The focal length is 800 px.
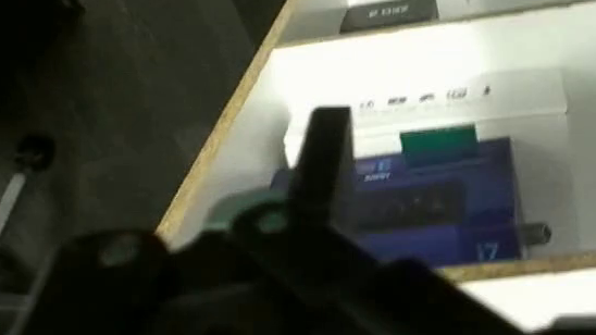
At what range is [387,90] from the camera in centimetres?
52.3

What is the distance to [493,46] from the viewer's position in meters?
0.493

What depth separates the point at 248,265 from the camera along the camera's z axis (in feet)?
0.366

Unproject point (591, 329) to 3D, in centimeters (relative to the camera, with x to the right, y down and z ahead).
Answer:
(3.4, 1.9, 9.0)

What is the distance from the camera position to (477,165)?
49.6 centimetres

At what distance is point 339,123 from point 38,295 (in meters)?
0.062

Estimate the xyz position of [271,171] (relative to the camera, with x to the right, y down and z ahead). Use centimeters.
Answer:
(-1.5, 0.2, 51.6)

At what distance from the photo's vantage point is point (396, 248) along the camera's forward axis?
0.454 m

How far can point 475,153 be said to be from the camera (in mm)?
505

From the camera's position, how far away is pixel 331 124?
0.146m

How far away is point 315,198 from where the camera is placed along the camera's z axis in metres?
0.125

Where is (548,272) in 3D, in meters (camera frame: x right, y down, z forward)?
(0.098, 0.042, 0.307)

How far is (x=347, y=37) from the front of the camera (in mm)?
517
